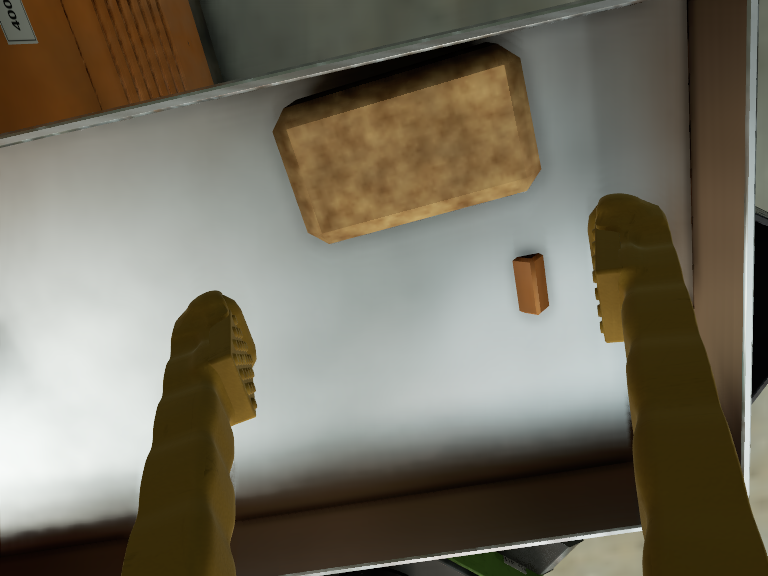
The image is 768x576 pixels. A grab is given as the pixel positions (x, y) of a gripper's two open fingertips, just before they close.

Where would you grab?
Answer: [[380, 42], [430, 227]]

